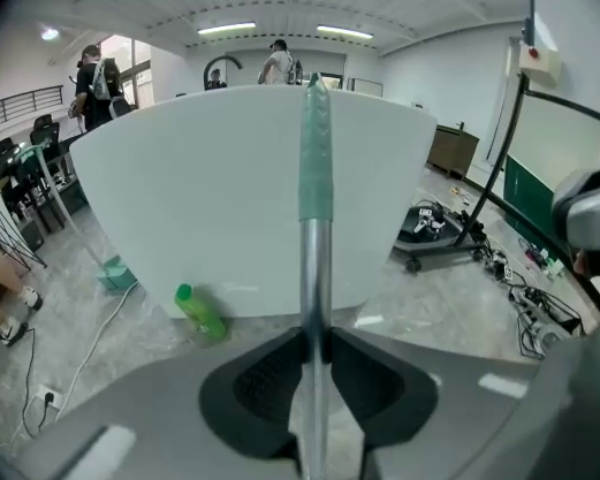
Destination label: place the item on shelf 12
Which one is less deep in the scene, the spot at 394,284 or the spot at 187,327? Answer: The spot at 187,327.
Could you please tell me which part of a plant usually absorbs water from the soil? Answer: The roots
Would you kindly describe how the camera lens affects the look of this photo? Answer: The wide-angle lens makes the view look curved and distorted, especially towards the edges.
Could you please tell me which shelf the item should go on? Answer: Shelf 12
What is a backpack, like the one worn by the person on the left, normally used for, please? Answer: Carrying belongings
How far back from the lens is the spot seen at 204,206, in metres? Answer: 0.277 metres.
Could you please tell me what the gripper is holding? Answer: A metal rod with a green end
